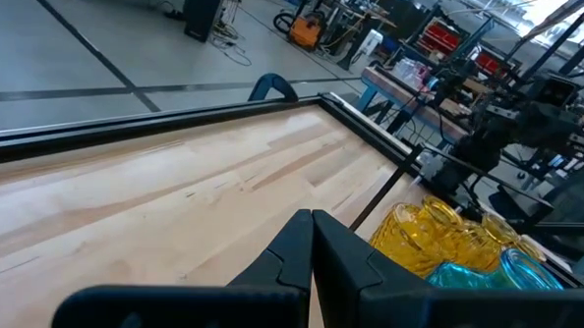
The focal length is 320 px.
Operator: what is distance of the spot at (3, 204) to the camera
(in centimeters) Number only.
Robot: 25
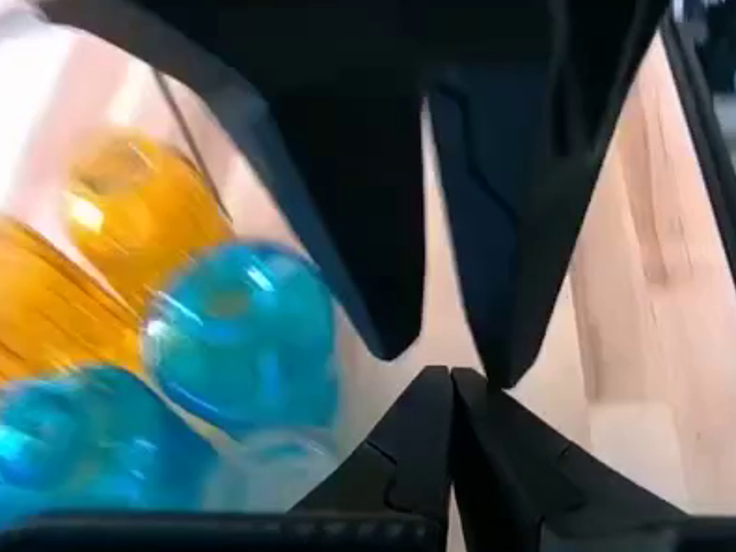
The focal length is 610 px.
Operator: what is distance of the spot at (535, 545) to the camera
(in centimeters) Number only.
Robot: 6
